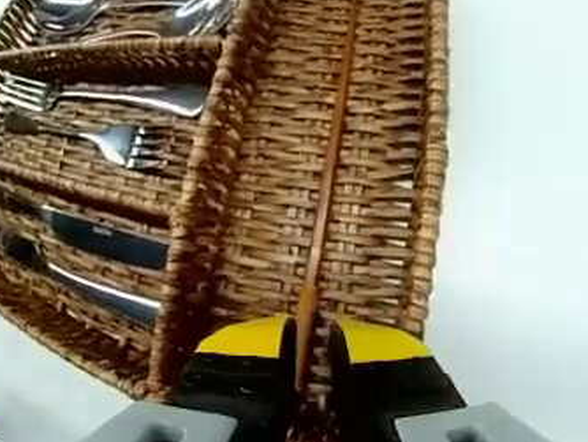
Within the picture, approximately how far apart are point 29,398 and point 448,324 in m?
0.291

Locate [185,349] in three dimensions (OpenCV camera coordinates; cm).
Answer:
(-4.9, 6.0, 15.8)

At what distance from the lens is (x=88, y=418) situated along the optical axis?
196 mm

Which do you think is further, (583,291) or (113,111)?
(113,111)

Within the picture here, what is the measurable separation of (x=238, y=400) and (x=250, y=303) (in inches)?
4.28

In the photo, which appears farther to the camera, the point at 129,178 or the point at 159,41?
the point at 129,178

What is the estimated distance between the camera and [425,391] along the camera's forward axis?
0.071 meters

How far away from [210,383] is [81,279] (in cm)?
16.8

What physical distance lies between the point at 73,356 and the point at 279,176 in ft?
0.448

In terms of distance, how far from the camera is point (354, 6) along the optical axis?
0.624 feet

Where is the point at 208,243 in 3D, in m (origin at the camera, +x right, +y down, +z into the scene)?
(-0.039, 0.011, 0.169)

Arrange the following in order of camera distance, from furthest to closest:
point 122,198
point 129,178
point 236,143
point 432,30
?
point 129,178 > point 236,143 > point 122,198 > point 432,30

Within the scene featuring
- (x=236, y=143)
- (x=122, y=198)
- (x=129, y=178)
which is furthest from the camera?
(x=129, y=178)

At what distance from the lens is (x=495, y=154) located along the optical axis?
0.557 feet

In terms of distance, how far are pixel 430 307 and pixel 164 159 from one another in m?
0.159

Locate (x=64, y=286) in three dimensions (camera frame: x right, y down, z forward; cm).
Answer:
(-14.6, 4.7, 20.5)

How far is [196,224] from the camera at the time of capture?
15.4 cm

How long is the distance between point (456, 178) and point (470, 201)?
0.014m

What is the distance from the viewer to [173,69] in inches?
7.49

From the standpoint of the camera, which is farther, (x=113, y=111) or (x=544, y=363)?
(x=113, y=111)

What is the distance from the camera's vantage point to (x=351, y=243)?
0.566 ft

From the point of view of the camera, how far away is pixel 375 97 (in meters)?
0.180

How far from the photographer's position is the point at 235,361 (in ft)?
0.275
